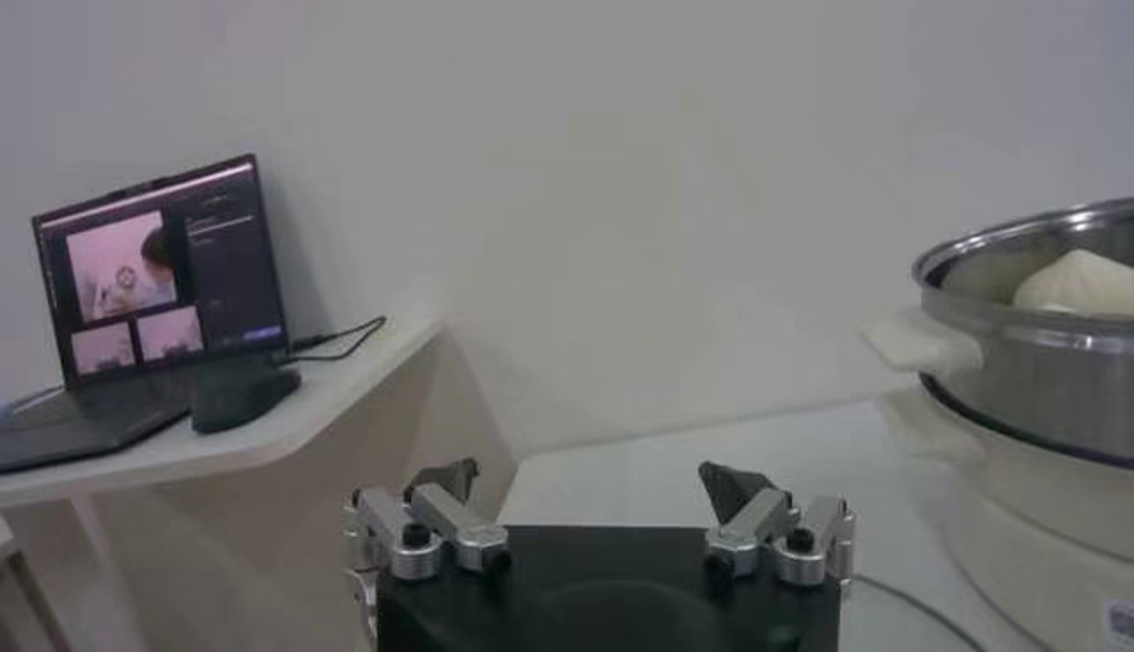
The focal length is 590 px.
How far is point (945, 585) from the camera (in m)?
0.407
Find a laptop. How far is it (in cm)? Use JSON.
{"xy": [155, 254], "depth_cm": 75.4}
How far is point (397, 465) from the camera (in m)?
0.822
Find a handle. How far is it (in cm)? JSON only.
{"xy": [918, 344], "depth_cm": 34.2}
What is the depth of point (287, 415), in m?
0.490
